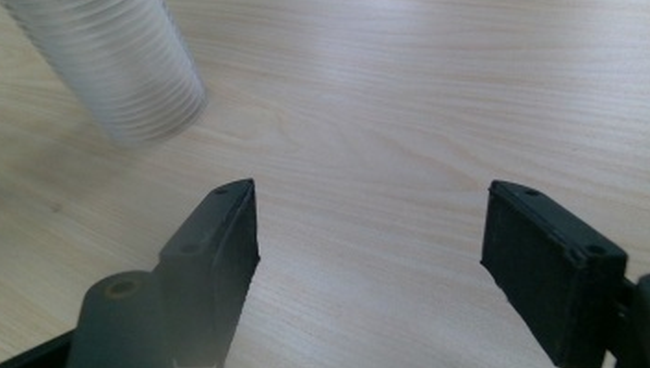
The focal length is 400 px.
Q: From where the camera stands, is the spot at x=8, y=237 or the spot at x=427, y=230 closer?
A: spot at x=427, y=230
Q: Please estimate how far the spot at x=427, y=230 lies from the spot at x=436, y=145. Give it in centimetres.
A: 5.2
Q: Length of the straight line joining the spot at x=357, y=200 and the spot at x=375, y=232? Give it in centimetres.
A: 2.0
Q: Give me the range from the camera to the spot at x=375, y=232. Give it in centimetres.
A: 18.0
